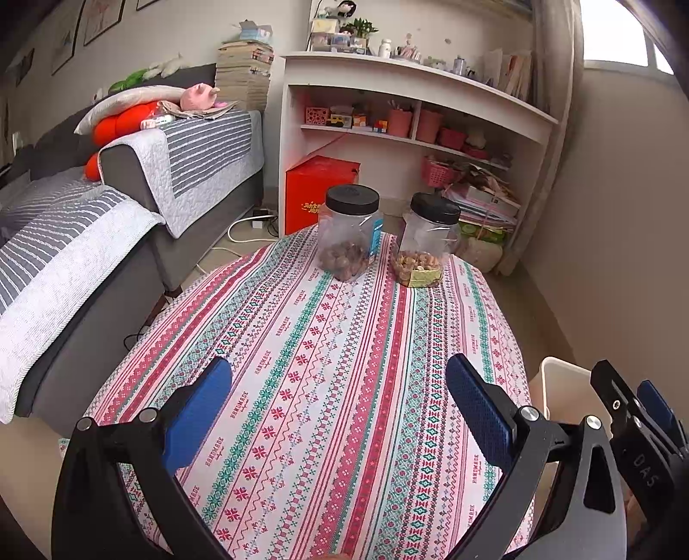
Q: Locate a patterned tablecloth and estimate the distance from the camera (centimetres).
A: (345, 366), 36 cm
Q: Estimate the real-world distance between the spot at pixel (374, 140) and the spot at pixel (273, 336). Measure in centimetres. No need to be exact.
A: Around 113 cm.
